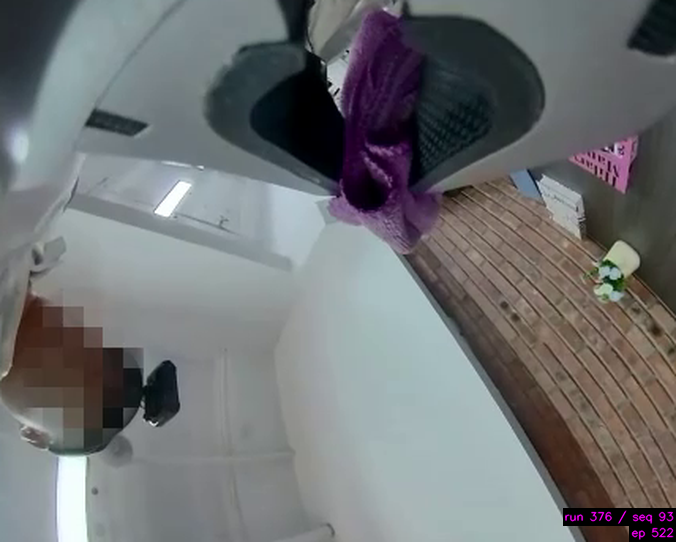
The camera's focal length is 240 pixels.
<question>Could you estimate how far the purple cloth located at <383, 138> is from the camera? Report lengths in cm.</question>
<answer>9.9</answer>
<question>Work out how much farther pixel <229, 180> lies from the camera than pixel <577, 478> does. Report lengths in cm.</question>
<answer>415.9</answer>
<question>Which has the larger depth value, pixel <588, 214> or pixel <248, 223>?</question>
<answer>pixel <248, 223></answer>
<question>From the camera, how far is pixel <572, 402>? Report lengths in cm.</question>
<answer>48.7</answer>
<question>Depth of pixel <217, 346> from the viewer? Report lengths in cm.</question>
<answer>211.9</answer>
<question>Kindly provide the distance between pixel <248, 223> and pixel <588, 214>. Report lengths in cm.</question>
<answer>394.5</answer>
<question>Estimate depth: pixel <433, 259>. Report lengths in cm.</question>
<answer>123.0</answer>
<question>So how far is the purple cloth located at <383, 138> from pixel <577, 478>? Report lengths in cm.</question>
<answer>108.1</answer>
